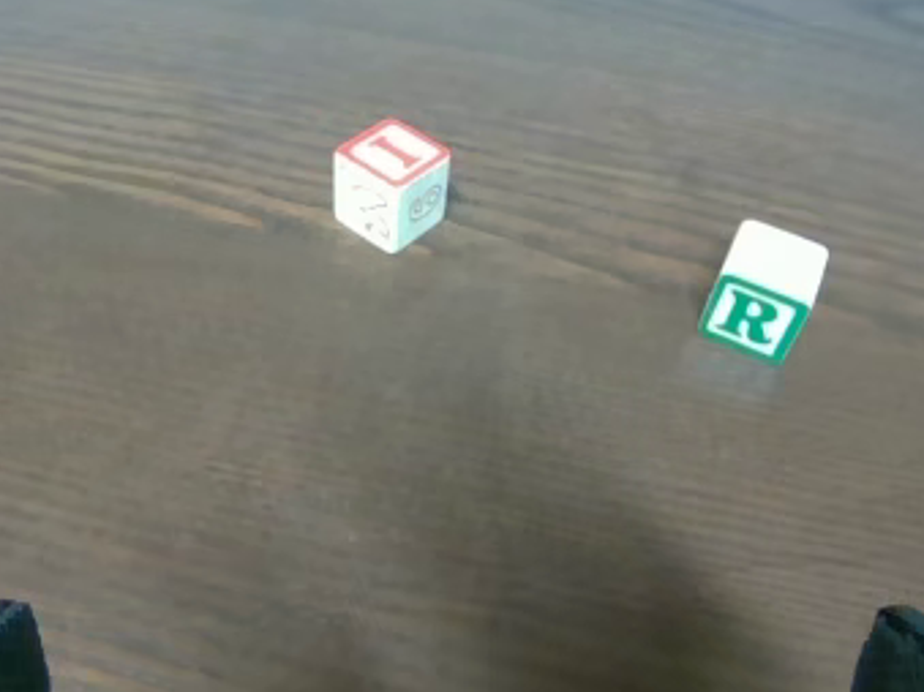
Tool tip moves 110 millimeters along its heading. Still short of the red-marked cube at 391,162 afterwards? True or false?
True
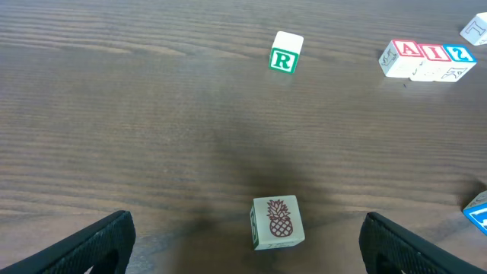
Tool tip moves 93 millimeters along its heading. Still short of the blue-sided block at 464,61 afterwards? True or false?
True
